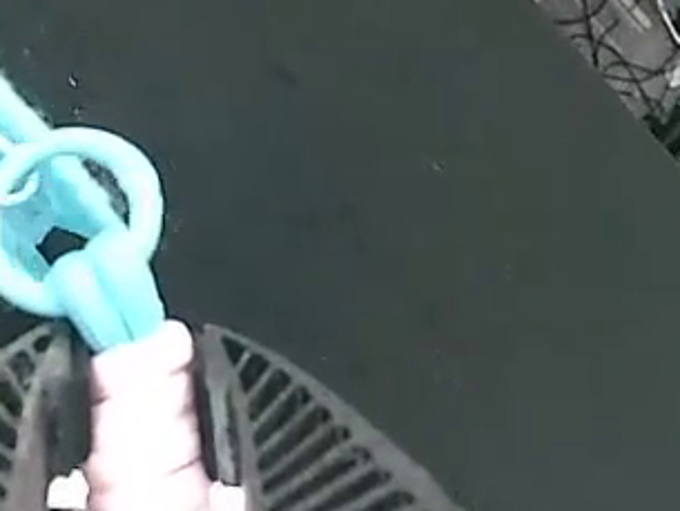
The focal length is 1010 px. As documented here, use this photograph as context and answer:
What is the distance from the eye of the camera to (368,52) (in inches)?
16.36

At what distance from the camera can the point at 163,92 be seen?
36.6 cm

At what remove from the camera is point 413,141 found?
1.362 ft

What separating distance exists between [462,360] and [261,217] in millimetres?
96

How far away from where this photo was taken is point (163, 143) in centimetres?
36.1

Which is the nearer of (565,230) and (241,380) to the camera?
(241,380)

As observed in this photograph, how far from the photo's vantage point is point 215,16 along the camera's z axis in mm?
384

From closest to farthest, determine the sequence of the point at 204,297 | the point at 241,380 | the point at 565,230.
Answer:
the point at 241,380, the point at 204,297, the point at 565,230

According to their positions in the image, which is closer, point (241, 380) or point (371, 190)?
point (241, 380)

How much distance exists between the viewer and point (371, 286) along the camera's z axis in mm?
388

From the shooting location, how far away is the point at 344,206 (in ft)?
1.285

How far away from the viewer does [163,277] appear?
1.143 ft

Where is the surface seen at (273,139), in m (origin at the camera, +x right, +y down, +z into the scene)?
(-0.025, -0.044, 0.383)

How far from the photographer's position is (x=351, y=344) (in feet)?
1.240

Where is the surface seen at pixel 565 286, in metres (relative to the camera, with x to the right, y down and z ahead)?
(0.092, 0.012, 0.434)

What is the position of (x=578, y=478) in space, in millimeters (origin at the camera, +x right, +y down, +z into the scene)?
(91, 86, 412)

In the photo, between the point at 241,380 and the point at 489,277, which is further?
the point at 489,277

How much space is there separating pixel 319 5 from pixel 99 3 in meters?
0.094

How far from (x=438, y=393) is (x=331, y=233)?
7.2 cm

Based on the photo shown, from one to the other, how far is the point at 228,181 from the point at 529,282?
0.135m

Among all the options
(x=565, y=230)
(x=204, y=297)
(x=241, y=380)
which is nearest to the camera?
(x=241, y=380)

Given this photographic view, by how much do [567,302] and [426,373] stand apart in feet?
0.254

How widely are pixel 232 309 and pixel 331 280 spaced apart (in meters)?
0.042
